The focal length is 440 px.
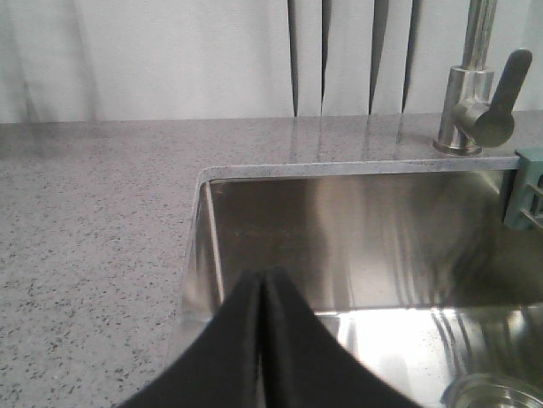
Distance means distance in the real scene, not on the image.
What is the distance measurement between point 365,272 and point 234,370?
49.1 cm

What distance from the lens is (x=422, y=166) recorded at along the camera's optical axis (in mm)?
490

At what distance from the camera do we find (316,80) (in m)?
0.62

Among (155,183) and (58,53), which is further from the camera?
(58,53)

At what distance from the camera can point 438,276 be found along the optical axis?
0.55m

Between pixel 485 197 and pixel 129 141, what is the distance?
43.5 centimetres

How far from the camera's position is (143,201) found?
15.90 inches

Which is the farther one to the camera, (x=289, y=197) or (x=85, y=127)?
(x=85, y=127)

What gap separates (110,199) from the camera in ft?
1.33

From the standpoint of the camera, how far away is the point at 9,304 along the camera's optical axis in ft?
0.91

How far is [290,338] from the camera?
0.08 meters

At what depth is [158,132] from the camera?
0.58m

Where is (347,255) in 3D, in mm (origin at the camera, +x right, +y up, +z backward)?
(91, -62, -528)

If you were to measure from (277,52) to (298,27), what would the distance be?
43 mm

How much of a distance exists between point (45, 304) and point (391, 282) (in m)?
0.40

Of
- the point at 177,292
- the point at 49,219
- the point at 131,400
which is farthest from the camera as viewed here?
the point at 49,219

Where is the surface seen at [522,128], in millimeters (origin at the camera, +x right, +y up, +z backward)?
(329, 99, -580)

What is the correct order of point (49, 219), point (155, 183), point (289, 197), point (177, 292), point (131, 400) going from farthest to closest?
point (289, 197)
point (155, 183)
point (49, 219)
point (177, 292)
point (131, 400)

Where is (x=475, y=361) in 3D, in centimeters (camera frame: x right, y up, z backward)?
(22.6, -17.5, -49.9)

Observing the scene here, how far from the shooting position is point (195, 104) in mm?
625

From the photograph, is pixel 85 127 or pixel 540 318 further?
pixel 85 127

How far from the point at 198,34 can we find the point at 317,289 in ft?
1.22

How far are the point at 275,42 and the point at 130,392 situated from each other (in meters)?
0.49
